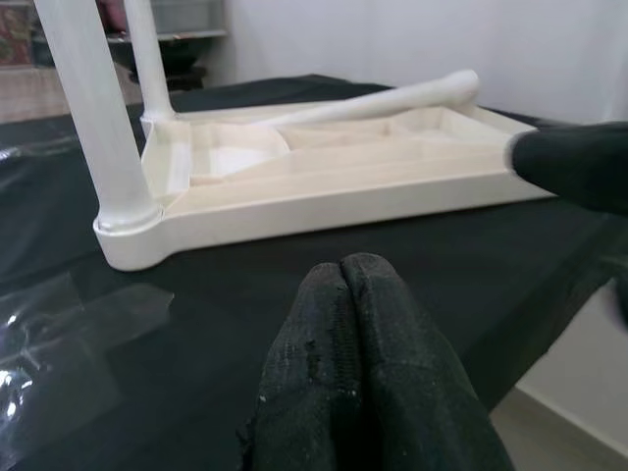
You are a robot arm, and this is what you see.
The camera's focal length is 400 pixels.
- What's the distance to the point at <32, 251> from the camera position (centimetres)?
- Maybe 31.7 cm.
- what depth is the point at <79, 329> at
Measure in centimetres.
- I'd estimate 24.7 cm.
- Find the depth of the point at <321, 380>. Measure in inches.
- I'd estimate 2.4 in.
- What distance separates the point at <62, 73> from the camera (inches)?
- It's roughly 9.4 in from the lens.
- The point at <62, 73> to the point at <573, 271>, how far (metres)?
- Around 0.379 m.
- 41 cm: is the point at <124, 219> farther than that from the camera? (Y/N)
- N.
